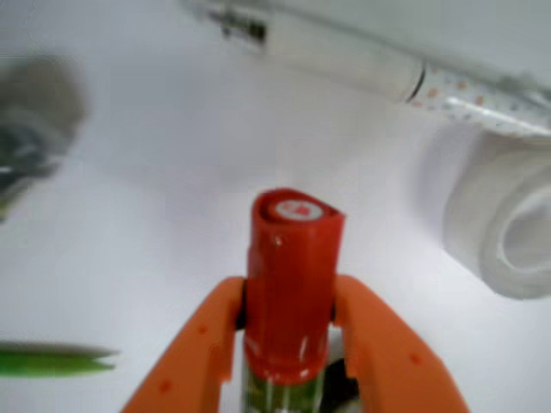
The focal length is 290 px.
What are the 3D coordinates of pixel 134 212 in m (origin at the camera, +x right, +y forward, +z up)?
(-0.046, 0.090, 0.000)

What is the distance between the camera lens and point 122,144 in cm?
8.1

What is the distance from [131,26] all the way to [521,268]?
128 mm

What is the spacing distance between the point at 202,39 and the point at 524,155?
92mm

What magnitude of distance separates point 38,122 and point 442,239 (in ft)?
0.41

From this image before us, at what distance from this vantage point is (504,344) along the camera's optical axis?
4.95 inches

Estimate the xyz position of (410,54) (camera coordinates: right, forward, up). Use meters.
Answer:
(0.031, 0.074, 0.039)

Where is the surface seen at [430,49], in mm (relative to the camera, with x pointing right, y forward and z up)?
(37, 76, 42)

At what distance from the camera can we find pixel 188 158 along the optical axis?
0.277 ft

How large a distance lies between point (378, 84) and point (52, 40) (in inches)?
3.16

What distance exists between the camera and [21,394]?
0.377 ft

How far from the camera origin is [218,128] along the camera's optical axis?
82 millimetres

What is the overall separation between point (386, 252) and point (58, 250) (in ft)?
0.35

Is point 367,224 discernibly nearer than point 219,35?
No

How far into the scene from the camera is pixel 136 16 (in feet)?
0.23

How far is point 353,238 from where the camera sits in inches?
3.91

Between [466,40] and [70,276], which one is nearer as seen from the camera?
[466,40]

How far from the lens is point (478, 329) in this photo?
0.12 metres

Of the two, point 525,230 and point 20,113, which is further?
point 525,230

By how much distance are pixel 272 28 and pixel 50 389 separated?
0.15 metres

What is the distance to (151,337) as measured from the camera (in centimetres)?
10.9
